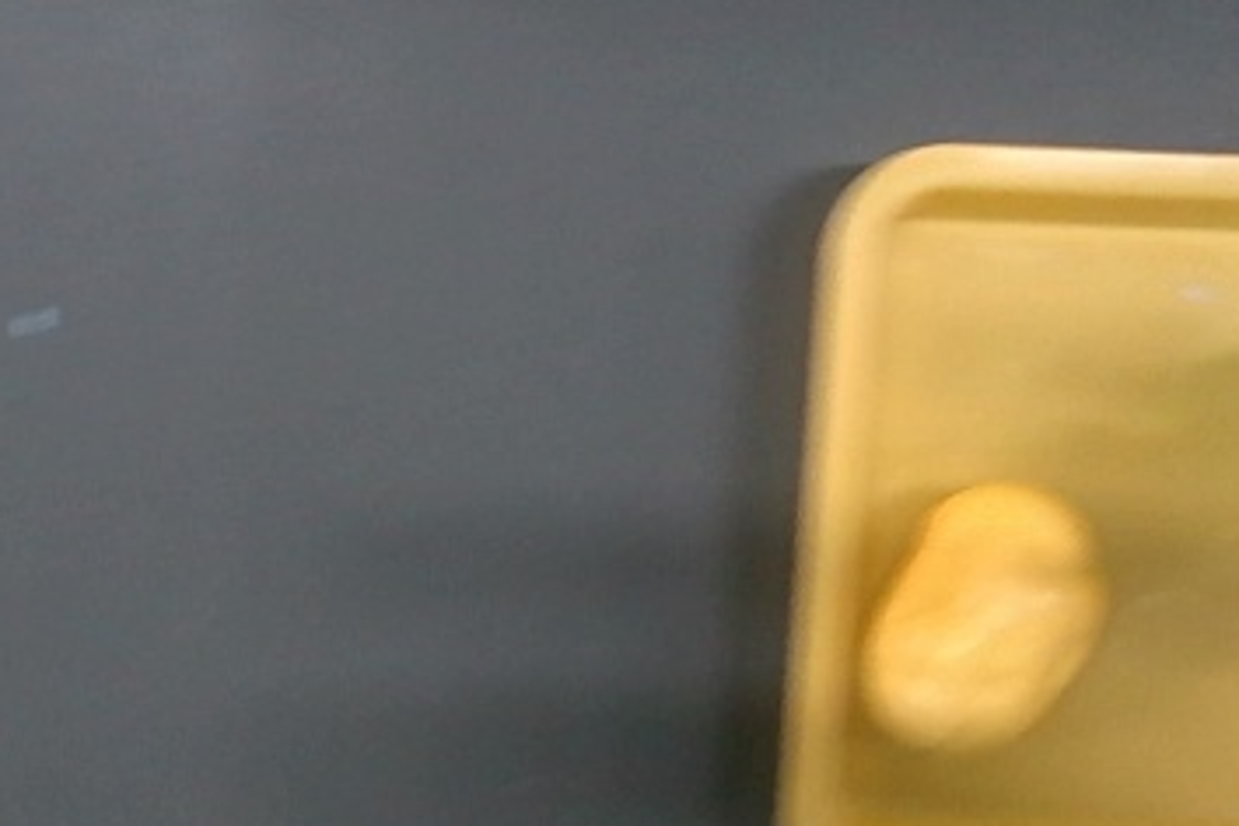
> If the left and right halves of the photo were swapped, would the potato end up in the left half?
Yes.
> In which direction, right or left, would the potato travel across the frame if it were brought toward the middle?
Left.
